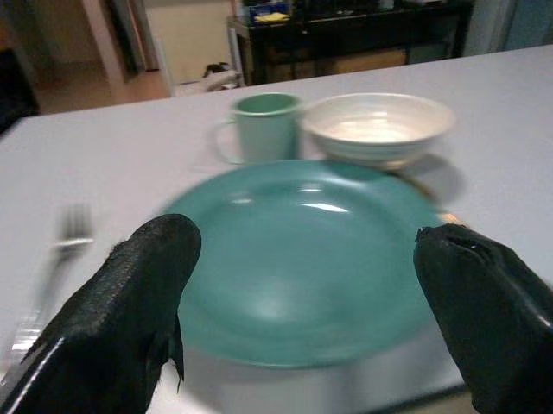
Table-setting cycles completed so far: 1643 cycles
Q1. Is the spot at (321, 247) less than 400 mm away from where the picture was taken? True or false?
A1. True.

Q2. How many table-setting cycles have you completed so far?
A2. I have completed 1643 table-setting cycles so far.

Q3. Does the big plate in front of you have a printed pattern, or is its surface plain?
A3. Its surface is plain, with no printed pattern.

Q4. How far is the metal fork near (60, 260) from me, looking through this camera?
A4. Roughly 308 mm.

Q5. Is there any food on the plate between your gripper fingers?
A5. No, the plate is empty.

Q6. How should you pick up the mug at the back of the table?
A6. Grip it gently by its handle or around its body, and keep it upright as you lift.

